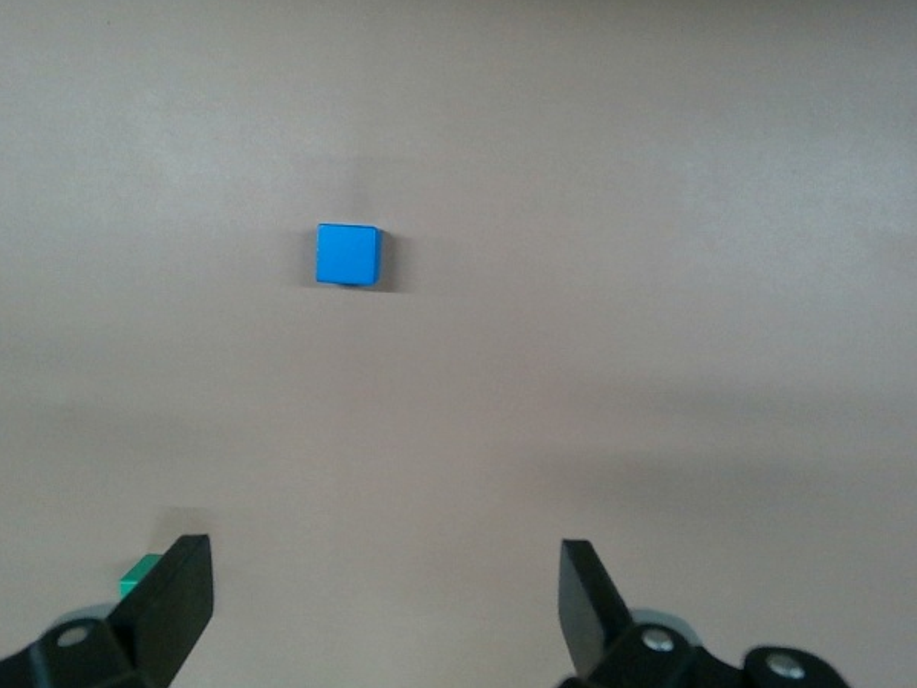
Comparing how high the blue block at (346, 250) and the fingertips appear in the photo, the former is higher.
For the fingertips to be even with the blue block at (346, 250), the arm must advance 34 centimeters.
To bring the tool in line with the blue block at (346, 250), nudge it left.
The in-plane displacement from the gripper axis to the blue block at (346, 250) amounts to 6 centimeters to the left and 9 centimeters up.
